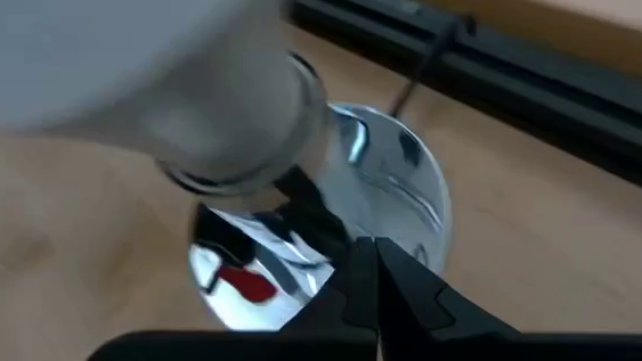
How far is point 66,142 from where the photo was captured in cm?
20.8

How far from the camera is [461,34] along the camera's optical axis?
0.161m

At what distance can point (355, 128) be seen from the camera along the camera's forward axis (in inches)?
6.43

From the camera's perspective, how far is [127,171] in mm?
188

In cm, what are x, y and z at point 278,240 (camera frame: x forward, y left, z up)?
(14.5, 1.6, -2.4)

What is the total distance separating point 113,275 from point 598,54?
0.781ft

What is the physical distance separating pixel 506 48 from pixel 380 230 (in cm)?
9.6

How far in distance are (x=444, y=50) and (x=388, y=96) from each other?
3.1cm

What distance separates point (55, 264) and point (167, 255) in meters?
0.057

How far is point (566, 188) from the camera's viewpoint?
0.133 metres

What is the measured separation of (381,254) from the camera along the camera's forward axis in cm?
9.0

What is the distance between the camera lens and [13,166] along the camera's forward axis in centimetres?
21.0

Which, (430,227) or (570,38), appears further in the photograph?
(570,38)

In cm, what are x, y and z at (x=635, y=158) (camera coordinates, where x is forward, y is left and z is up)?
(12.7, -11.4, 0.8)

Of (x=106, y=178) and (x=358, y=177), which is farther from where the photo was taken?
(x=106, y=178)

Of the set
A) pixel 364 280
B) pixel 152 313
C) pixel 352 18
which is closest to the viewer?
pixel 364 280

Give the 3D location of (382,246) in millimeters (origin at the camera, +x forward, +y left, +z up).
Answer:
(96, -16, -17)

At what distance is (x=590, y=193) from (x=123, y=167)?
8.13 inches

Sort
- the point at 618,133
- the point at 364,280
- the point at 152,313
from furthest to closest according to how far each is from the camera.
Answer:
the point at 152,313 → the point at 618,133 → the point at 364,280

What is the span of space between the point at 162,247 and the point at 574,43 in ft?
0.688

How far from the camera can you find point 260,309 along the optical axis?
0.138m

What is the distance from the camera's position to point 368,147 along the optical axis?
157 mm

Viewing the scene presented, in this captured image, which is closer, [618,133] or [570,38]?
[618,133]
